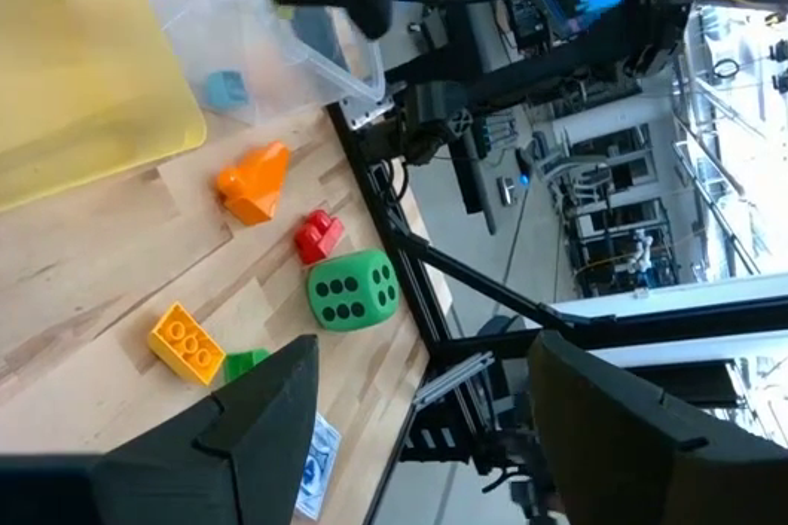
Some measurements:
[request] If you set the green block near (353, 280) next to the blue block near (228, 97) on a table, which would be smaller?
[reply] blue block
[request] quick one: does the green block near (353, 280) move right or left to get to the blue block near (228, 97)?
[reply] left
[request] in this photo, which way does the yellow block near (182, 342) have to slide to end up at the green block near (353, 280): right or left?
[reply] right
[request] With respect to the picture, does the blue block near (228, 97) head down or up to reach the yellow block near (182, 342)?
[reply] down
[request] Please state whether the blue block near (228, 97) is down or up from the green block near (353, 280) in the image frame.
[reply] up
